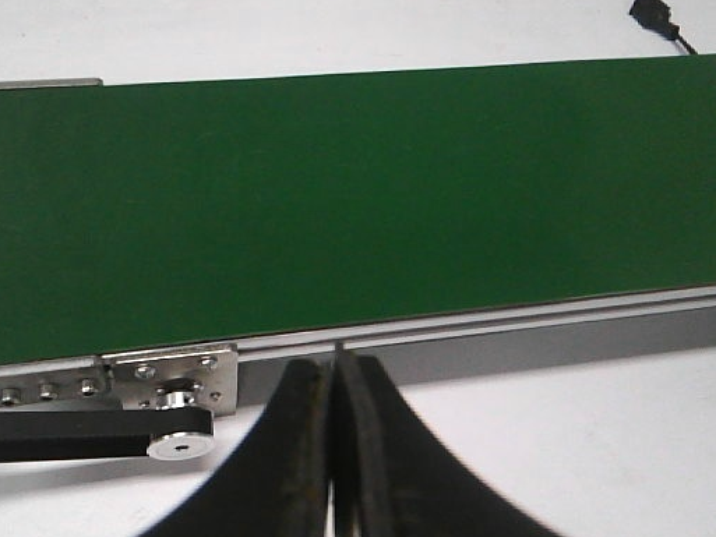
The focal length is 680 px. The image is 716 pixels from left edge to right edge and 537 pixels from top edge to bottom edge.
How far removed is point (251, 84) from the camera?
0.355 meters

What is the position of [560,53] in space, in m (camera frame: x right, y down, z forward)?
(0.148, -0.158, 0.506)

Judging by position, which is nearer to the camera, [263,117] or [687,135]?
[263,117]

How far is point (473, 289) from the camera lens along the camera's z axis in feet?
0.994

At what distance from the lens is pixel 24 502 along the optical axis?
0.975 ft

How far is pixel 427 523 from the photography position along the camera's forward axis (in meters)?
0.071

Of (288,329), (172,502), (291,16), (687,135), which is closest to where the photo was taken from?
(288,329)

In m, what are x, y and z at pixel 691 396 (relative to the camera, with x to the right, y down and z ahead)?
(0.172, 0.066, 0.368)

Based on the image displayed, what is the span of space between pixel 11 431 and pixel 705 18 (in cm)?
56.0

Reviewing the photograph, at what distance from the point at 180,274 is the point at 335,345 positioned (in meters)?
0.073

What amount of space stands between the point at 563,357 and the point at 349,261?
0.460 feet

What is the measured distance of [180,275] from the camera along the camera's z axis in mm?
289

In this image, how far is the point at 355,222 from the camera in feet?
1.035

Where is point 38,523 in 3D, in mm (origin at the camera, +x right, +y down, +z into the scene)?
(-137, 109, 294)

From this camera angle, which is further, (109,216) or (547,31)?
(547,31)

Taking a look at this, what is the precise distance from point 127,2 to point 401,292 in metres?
0.327

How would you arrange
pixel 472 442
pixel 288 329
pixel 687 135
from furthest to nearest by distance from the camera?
pixel 687 135 > pixel 472 442 > pixel 288 329

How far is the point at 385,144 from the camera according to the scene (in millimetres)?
344

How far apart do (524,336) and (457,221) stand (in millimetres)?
89

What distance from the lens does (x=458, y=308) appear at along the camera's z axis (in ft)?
0.973

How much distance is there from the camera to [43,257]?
28.5cm

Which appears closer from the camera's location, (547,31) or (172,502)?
(172,502)

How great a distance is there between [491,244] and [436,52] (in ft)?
0.743
